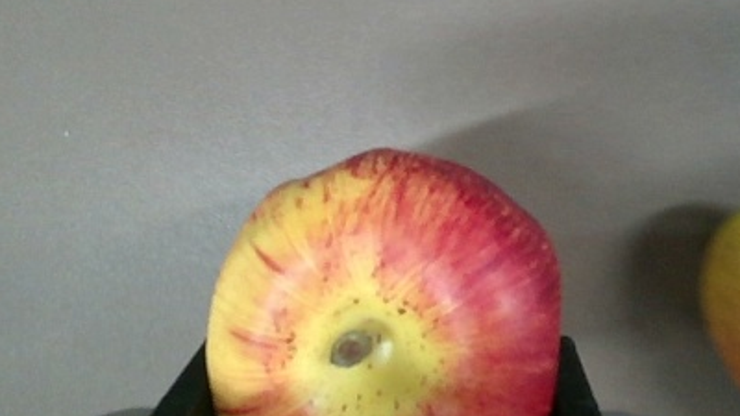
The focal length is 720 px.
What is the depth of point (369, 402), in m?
0.121
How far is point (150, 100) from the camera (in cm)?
23.3
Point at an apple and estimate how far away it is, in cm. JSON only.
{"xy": [383, 339], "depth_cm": 12.2}
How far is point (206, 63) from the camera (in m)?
0.231
